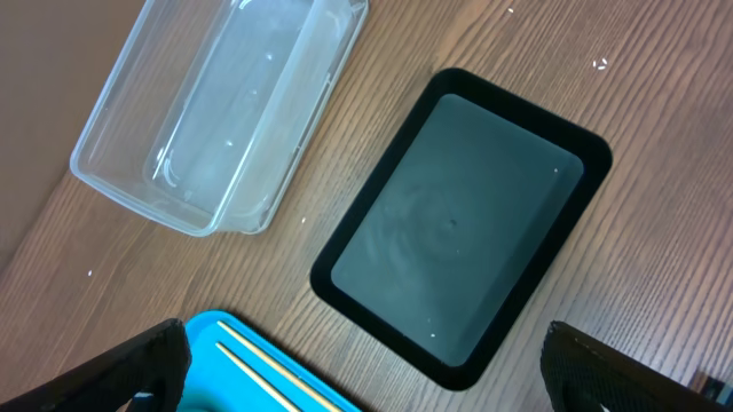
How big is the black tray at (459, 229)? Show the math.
True span ≈ 28.0 cm
Edge pixels: (382, 342), (533, 106)
Apparent span = sqrt((533 - 382)^2 + (342 - 106)^2) = 280 px
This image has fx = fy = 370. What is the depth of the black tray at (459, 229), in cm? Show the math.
Distance = focal length * true span / apparent span = 370 * 28.0 / 280 = 37.0 cm
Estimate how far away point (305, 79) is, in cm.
39.6
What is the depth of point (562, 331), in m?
0.086
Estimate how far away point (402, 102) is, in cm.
42.0
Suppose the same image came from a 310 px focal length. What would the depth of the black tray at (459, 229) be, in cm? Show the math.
Distance = focal length * true span / apparent span = 310 * 28.0 / 280 = 31.0 cm
